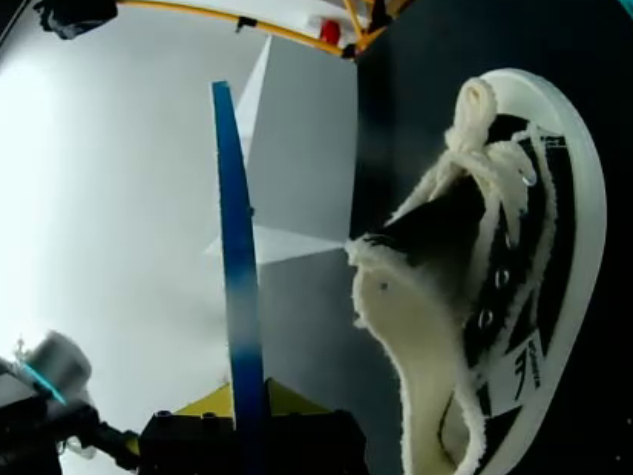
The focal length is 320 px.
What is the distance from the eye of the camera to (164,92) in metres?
1.515

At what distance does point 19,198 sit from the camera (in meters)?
1.135

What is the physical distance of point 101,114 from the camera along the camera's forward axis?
136.3 cm

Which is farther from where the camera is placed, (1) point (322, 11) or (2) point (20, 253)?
(1) point (322, 11)

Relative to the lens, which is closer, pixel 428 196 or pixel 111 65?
pixel 428 196

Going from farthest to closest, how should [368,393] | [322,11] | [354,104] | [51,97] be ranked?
[322,11] → [51,97] → [354,104] → [368,393]

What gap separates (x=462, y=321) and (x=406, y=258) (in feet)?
0.103

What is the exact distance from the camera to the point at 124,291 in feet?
4.349

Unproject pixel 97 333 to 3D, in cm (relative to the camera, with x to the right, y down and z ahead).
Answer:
(-103.4, 44.9, 123.8)

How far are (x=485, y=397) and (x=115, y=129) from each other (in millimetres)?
1800

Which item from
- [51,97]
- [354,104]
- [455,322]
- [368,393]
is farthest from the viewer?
[51,97]

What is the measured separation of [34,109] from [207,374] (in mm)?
1791

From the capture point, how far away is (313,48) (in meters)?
0.429

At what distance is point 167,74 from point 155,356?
1.537 metres

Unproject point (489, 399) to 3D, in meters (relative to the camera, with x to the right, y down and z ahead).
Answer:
(0.081, 0.067, 0.116)

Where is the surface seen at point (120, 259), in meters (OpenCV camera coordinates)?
(-0.925, 0.092, 1.335)

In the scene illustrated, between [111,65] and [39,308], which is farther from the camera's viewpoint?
[111,65]

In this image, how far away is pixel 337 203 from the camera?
1.330 feet

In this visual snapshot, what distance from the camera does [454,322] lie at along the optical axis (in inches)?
4.15

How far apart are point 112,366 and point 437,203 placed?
5.349 ft

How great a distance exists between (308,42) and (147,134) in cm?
93.1

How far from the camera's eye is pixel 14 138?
113.9cm

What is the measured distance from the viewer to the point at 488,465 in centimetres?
12.3
